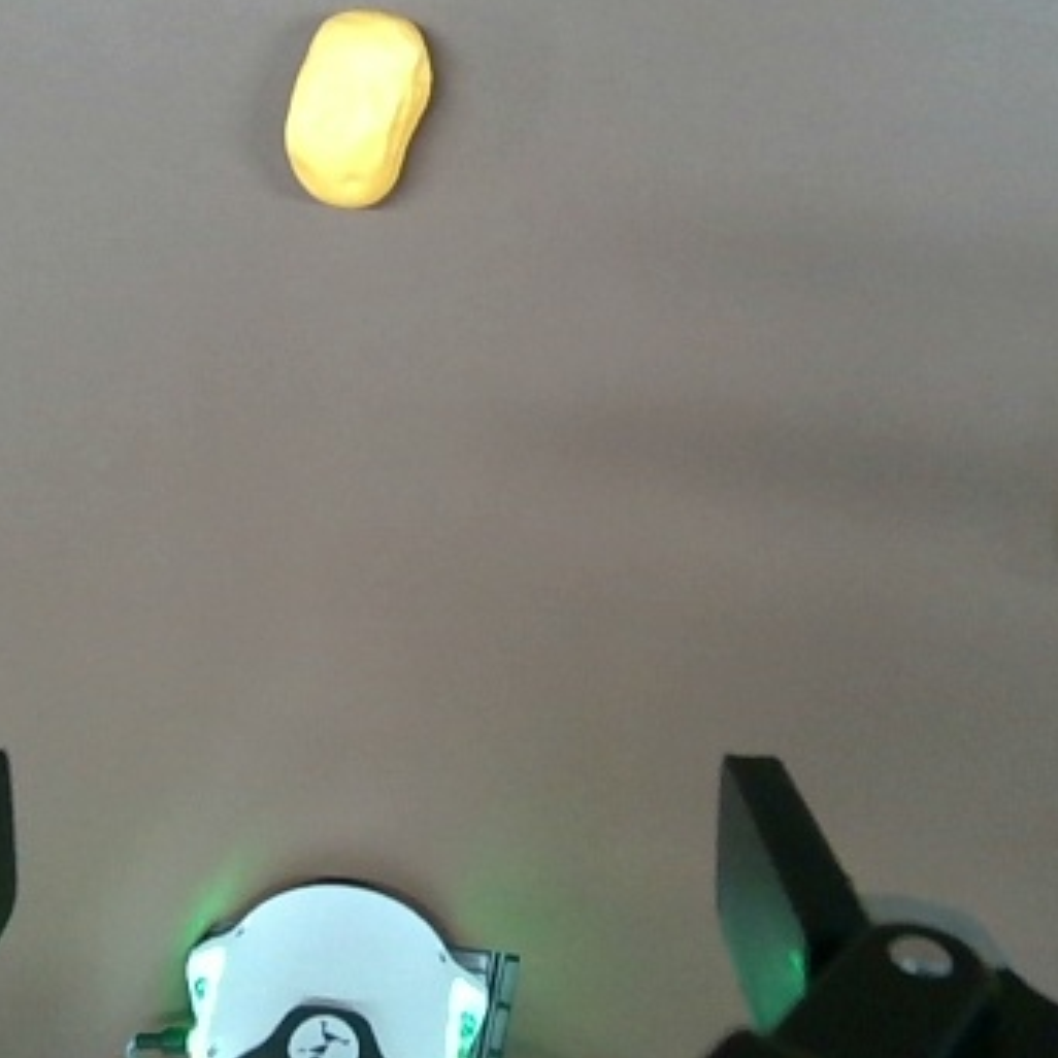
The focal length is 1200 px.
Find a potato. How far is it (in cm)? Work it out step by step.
Pixel: (363, 109)
Edge pixels: (319, 202), (393, 12)
Apparent size = sqrt((393 - 319)^2 + (202 - 12)^2) = 204 px
True size: about 9.7 cm
Distance = focal length * true size / apparent size = 1200 * 9.7 / 204 = 57.1 cm
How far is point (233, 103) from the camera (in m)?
0.605
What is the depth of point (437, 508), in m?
0.661
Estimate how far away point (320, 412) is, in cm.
64.9
